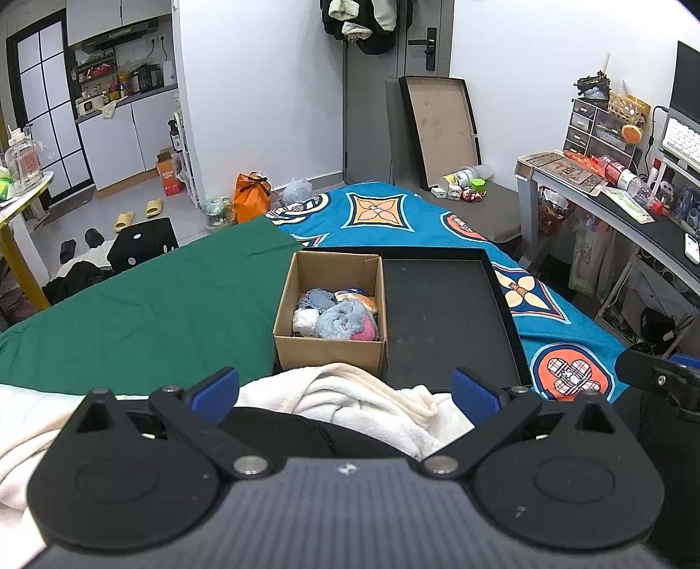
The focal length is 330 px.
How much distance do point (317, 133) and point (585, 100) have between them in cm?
143.9

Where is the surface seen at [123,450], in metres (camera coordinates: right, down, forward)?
(-0.050, 0.035, 0.054)

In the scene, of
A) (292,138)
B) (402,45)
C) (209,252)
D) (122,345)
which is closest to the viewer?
(122,345)

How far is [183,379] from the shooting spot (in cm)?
47.5

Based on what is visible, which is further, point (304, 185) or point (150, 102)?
point (150, 102)

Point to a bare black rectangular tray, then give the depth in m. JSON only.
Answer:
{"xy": [446, 315], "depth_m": 0.566}

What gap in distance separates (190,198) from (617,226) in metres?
2.12

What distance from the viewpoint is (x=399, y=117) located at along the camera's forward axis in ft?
3.05

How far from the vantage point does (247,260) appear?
70.7 cm

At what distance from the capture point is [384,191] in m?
0.93

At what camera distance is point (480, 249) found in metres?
0.66

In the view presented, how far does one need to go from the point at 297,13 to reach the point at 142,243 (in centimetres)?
134.3

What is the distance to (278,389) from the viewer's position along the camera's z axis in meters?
0.39

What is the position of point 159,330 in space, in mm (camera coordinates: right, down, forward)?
(-359, 76, 552)

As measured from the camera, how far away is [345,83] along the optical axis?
5.224 feet

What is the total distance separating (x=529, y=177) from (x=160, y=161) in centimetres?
214.1

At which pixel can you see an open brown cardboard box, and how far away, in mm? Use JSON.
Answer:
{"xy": [331, 349], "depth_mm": 414}

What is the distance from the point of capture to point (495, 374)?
0.47 metres

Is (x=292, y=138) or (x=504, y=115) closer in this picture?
(x=504, y=115)

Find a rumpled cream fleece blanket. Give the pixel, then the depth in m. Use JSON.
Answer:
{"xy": [350, 393], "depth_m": 0.391}
